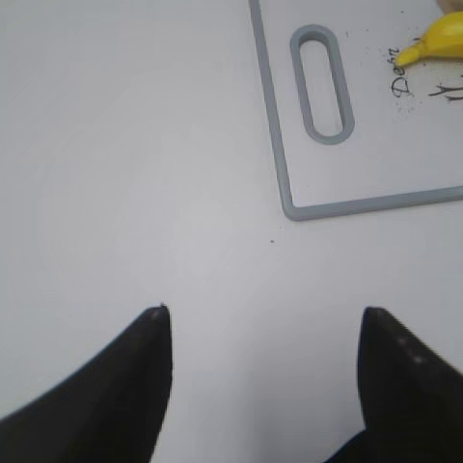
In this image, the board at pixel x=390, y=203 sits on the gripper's right.
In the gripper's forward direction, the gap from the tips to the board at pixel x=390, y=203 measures 23.9 cm.
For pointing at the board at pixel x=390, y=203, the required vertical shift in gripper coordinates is down.
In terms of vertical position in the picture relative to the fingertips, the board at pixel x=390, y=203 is further up.
